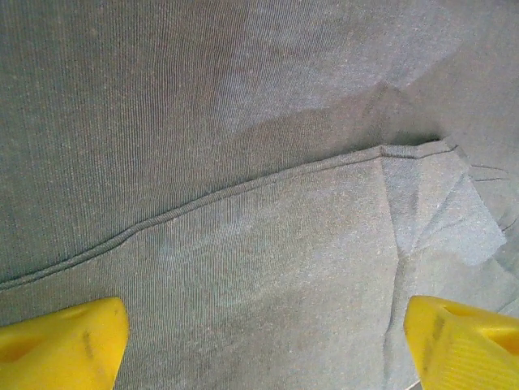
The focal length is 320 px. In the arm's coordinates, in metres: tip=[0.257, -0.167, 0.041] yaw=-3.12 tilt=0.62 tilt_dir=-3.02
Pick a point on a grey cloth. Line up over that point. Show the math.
Grey cloth: pixel (243, 162)
Going straight down, the gripper lands at: (229, 277)
Error right in the picture ~ 0.007 m
Error up in the picture ~ 0.040 m
Picture right, in the arm's axes = (cos(yaw), sin(yaw)) = (cos(-3.12), sin(-3.12)) = (-1.000, -0.022)
Picture up, in the arm's axes = (-sin(yaw), cos(yaw)) = (0.022, -1.000)
Move = error right * picture right + error up * picture up = 0.007 * (-1.000, -0.022) + 0.040 * (0.022, -1.000) = (-0.006, -0.040) m
Target = tip + move = (0.257, -0.167) + (-0.006, -0.040) = (0.251, -0.207) m
Length of the move = sqrt((-0.006)**2 + (-0.040)**2) = 0.040 m
Lined up already (within 0.02 m)? 0.040 >= 0.02, so no
